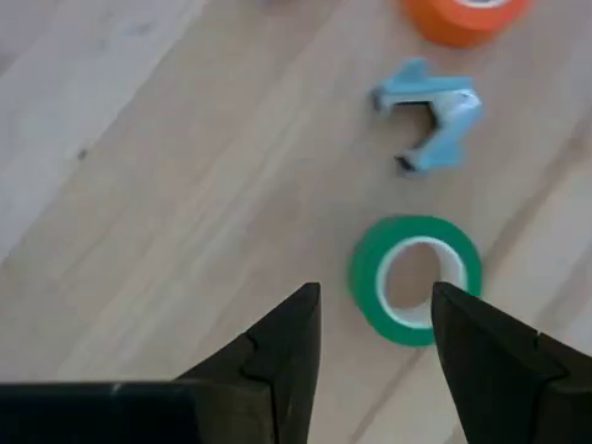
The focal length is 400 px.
The green tape roll @ 415,278 appears at a camera distance of 8 inches.
Between the point at 472,369 and the pale blue staple remover @ 453,112, the nearer to the camera turns out to be the point at 472,369.
The depth at the point at 1,343 is 8 inches.
Seen from the camera, the point at 162,231 lies at a depth of 8 inches.
Between the green tape roll @ 415,278 and the pale blue staple remover @ 453,112, the distance is 3 inches.
The distance from the camera to the point at 329,95 is 8 inches.
The point at 213,119 sits 8 inches from the camera.
